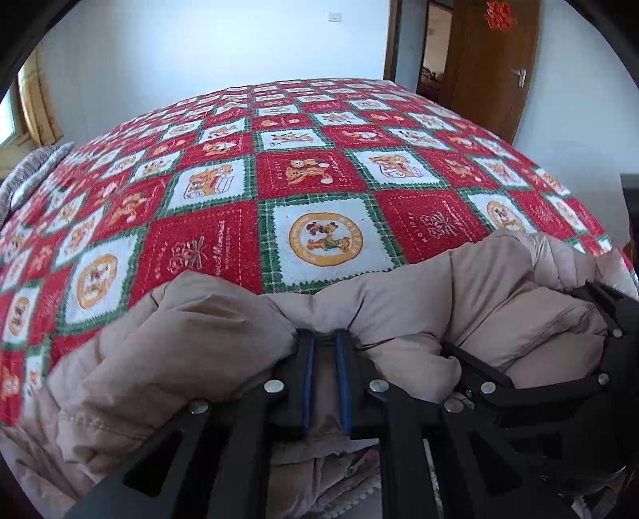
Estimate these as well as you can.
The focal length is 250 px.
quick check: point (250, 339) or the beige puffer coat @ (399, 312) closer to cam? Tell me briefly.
Going with point (250, 339).
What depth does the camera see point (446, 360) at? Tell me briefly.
95 mm or so.
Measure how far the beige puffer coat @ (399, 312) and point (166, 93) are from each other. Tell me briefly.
I get 1971 mm.
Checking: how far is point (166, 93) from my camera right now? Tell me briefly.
Depth: 1093 mm.
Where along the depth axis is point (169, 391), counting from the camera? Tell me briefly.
Roughly 61 mm from the viewpoint.
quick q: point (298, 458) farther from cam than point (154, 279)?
no
